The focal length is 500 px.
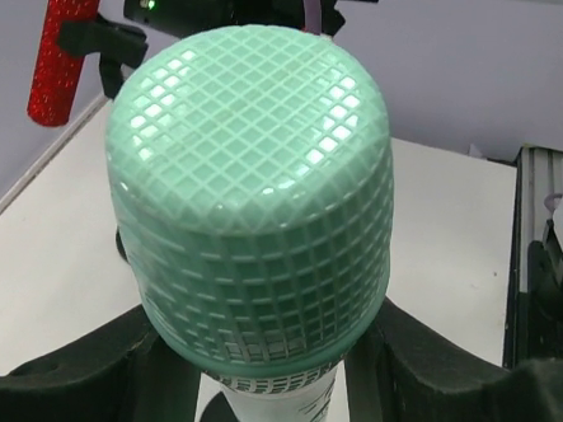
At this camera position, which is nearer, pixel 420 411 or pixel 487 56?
pixel 420 411

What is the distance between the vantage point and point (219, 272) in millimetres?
62

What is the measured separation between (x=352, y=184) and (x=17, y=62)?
0.795 metres

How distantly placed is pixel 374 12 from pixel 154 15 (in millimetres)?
506

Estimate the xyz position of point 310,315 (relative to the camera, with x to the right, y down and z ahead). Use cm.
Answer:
(0.4, 1.5, 7.2)

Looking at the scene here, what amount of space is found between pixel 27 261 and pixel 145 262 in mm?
685

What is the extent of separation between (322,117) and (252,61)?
1.4cm

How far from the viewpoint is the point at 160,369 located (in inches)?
3.81

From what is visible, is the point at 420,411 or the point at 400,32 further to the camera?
the point at 400,32

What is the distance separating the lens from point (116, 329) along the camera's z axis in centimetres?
9.6

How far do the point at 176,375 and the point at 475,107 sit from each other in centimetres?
79.2

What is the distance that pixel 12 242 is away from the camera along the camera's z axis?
0.690 metres

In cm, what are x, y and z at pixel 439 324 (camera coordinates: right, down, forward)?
(19.6, 14.2, 61.1)

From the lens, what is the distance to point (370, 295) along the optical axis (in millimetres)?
82

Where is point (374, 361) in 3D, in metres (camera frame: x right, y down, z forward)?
(0.016, 0.026, 0.086)

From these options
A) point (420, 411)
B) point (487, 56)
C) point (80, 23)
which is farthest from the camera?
point (487, 56)

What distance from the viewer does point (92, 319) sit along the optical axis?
2.014 feet

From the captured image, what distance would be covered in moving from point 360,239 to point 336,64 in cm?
2.5

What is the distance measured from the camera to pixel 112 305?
2.058 ft

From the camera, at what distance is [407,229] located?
2.319 feet

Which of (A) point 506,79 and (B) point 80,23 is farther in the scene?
(A) point 506,79

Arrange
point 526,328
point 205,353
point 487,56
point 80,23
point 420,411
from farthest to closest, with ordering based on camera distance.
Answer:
1. point 487,56
2. point 526,328
3. point 80,23
4. point 205,353
5. point 420,411

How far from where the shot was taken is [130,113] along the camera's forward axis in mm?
64
